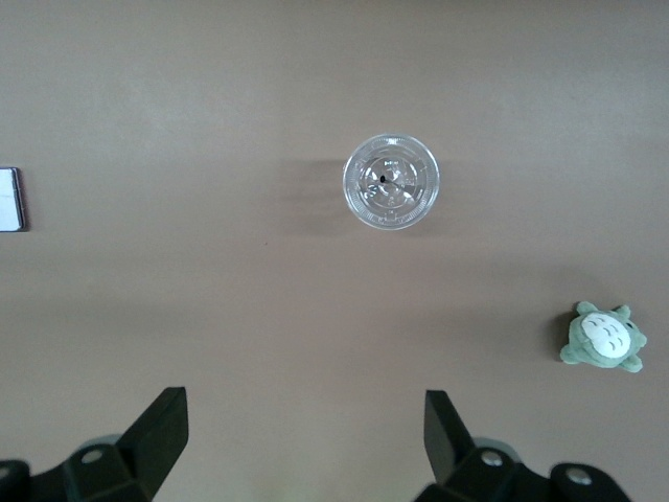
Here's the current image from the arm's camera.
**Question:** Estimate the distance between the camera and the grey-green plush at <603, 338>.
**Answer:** That's 537 mm.

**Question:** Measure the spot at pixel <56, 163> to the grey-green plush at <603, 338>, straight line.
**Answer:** It's about 779 mm.

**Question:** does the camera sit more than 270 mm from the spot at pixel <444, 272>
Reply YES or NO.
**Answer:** YES

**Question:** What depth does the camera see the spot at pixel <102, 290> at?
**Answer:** The depth is 587 mm.

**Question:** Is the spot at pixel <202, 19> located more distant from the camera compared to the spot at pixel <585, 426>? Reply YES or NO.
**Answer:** NO

